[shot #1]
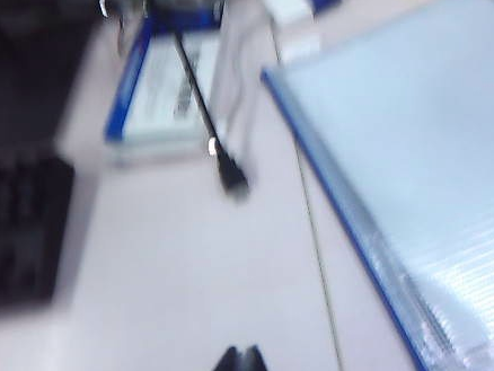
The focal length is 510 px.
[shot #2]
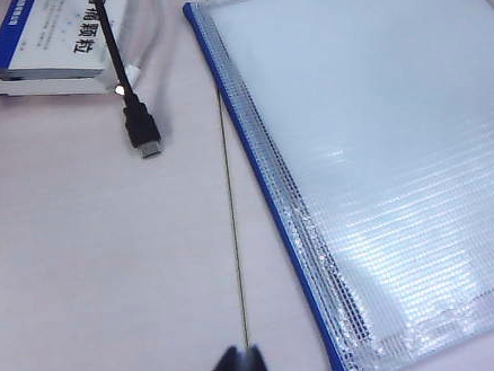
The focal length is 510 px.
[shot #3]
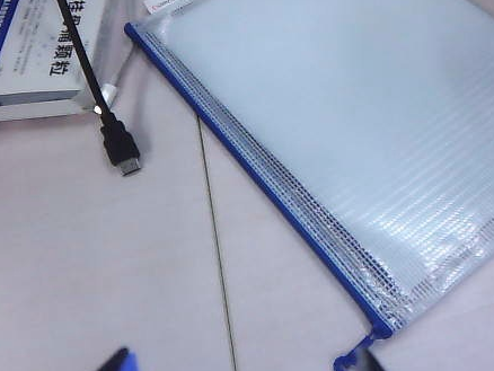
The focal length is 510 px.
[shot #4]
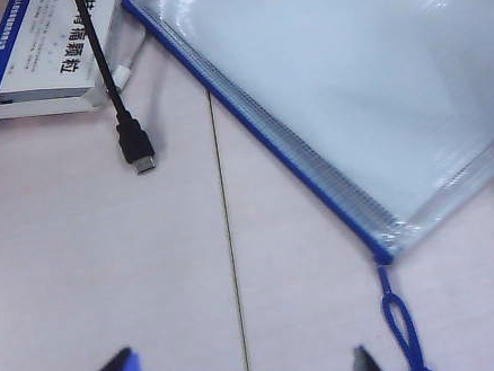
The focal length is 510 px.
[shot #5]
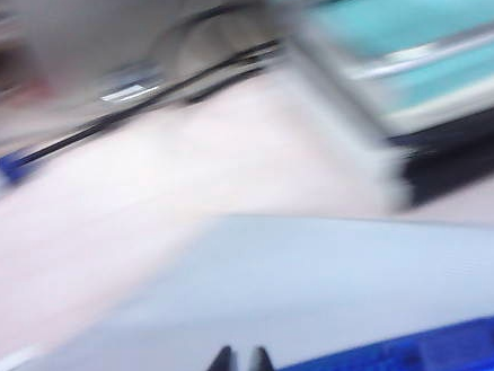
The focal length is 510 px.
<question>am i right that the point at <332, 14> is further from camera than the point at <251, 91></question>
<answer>No.</answer>
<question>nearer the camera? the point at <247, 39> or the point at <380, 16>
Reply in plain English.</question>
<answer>Looking at the point at <247, 39> and the point at <380, 16>, what sits nearer the lens is the point at <380, 16>.</answer>
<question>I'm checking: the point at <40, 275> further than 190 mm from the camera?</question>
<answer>Yes.</answer>
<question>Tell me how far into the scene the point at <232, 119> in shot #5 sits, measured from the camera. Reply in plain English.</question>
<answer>The distance from the camera to the point at <232, 119> in shot #5 comes out to 493 mm.</answer>
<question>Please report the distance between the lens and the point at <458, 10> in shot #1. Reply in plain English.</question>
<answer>The distance from the camera to the point at <458, 10> in shot #1 comes out to 479 mm.</answer>
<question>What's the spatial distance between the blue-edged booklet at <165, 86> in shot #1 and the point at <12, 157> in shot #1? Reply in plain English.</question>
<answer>distance from the blue-edged booklet at <165, 86> in shot #1 to the point at <12, 157> in shot #1 is roughly 143 mm</answer>
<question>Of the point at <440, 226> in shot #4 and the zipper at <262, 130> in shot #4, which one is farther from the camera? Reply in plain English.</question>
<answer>Seen from the camera, of the zipper at <262, 130> in shot #4 and the point at <440, 226> in shot #4 the further one is the zipper at <262, 130> in shot #4.</answer>
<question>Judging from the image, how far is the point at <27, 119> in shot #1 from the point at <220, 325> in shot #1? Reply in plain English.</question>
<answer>The point at <27, 119> in shot #1 and the point at <220, 325> in shot #1 are 309 mm apart.</answer>
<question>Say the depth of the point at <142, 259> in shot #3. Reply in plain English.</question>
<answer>The range from the camera to the point at <142, 259> in shot #3 is 343 mm.</answer>
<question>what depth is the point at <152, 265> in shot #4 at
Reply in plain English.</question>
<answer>The point at <152, 265> in shot #4 sits 339 mm from the camera.</answer>
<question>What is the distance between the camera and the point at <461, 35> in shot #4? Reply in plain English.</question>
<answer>Seen from the camera, the point at <461, 35> in shot #4 lies at a depth of 392 mm.</answer>
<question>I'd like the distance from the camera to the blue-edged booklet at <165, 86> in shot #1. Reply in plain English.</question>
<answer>Along the camera's viewing axis, the blue-edged booklet at <165, 86> in shot #1 is 488 mm out.</answer>
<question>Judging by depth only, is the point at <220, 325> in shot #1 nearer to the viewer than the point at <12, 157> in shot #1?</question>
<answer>Yes.</answer>
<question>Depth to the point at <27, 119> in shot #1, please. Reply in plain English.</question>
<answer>Relative to the camera, the point at <27, 119> in shot #1 sits at a depth of 531 mm.</answer>
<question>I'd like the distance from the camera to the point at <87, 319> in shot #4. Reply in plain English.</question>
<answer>The point at <87, 319> in shot #4 is at a depth of 329 mm.</answer>
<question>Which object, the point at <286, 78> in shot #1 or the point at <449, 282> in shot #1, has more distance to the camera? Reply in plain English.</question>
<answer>Of the two, the point at <286, 78> in shot #1 and the point at <449, 282> in shot #1, the farther is the point at <286, 78> in shot #1.</answer>
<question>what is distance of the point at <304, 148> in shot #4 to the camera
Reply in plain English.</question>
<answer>Along the camera's viewing axis, the point at <304, 148> in shot #4 is 364 mm out.</answer>
